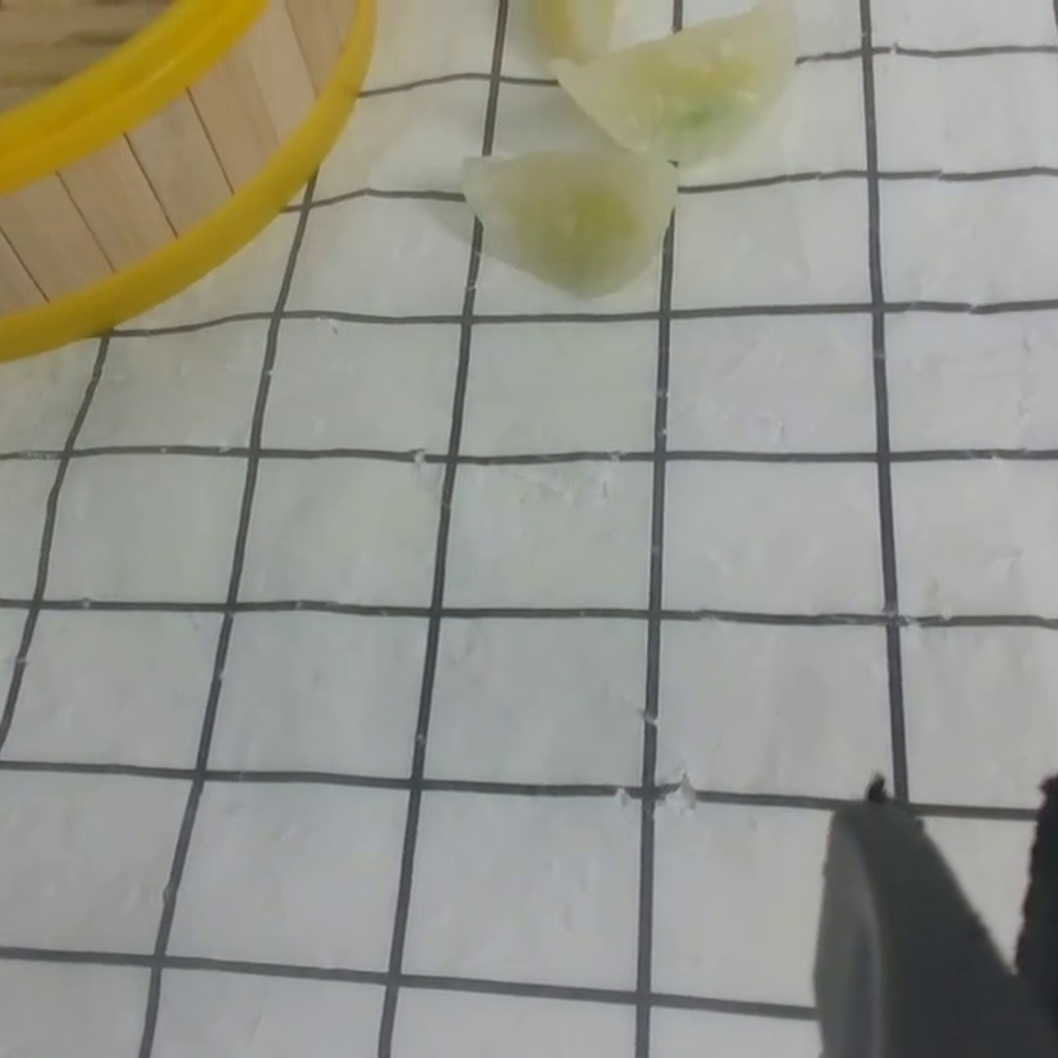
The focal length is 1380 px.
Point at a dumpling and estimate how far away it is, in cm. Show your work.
Pixel: (574, 207)
Edges: (481, 223), (669, 223)
Size in the image = 669 - 481 = 188 px
Physical size ≈ 4.8 cm
Distance = focal length * physical size / size in the image = 1380 * 4.8 / 188 = 35.2 cm
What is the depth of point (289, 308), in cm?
35.0
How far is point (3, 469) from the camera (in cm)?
34.3
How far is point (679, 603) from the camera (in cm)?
29.4
